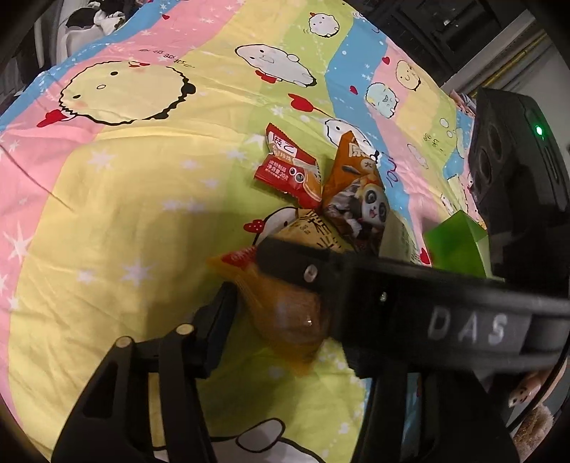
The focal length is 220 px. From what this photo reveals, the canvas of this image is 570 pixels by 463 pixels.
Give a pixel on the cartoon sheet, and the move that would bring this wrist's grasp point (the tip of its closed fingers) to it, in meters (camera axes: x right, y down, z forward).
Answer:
[117,220], offset (-0.097, -0.042, -0.032)

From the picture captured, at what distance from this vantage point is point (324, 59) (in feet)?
1.191

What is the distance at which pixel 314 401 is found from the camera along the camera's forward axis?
0.101m

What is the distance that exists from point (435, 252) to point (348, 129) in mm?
213

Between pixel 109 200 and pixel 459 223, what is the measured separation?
1.107ft

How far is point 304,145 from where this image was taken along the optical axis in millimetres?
211

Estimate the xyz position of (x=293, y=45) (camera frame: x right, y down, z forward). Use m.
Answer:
(0.016, -0.392, 0.332)

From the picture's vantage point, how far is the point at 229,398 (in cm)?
8.5

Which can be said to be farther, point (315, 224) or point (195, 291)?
point (315, 224)

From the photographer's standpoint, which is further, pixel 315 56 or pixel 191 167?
pixel 315 56

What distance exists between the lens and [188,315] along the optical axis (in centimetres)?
9.9

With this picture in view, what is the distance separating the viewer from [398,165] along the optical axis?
0.322 metres

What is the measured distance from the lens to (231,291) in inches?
3.95

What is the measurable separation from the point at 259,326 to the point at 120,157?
14.0cm

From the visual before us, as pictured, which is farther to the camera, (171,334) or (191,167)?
(191,167)

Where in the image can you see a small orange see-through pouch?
(285, 316)

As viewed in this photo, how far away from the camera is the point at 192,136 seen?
150 mm

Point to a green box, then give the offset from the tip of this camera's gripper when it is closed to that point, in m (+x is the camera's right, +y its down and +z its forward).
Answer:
(456, 241), offset (0.209, -0.024, 0.076)

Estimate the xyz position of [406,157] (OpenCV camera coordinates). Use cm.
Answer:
(24.0, -15.1, 36.8)

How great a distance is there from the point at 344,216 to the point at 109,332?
15.9 centimetres
